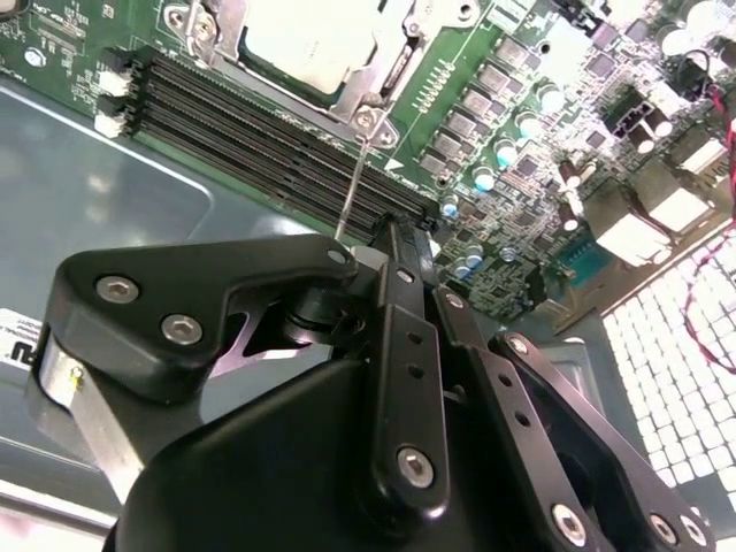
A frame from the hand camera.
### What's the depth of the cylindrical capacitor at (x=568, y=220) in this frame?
0.20m

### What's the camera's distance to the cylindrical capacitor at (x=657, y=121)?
0.17m

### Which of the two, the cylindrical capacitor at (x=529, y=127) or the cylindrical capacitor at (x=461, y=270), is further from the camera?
The cylindrical capacitor at (x=461, y=270)

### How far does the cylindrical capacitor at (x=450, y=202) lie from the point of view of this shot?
0.21m

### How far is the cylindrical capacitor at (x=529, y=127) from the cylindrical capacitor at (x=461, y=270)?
0.08m

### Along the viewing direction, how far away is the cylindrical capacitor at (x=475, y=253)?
0.23m

